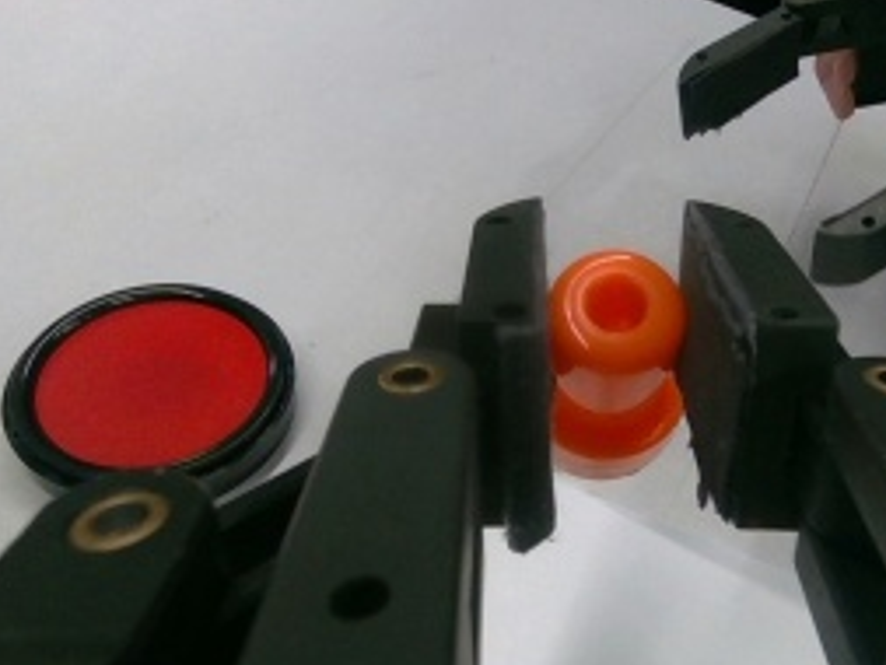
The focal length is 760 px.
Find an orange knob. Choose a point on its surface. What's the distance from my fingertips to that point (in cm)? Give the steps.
Where the fingertips would meet: pixel (593, 306), depth: about 10.8 cm
Orange knob: pixel (614, 295), depth: about 10.6 cm
Ahead = object depth - fingertip depth = 10.6 - 10.8 = -0.2 cm
Right of the fingertips: about 0.3 cm
Down from the fingertips: about -0.1 cm
Distance = sqrt(ahead^2 + right^2 + down^2) = sqrt((-0.2)^2 + 0.3^2 + (-0.1)^2) = 0.4 cm
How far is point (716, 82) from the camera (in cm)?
21.6
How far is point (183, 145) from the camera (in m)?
0.279
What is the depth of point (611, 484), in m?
0.219
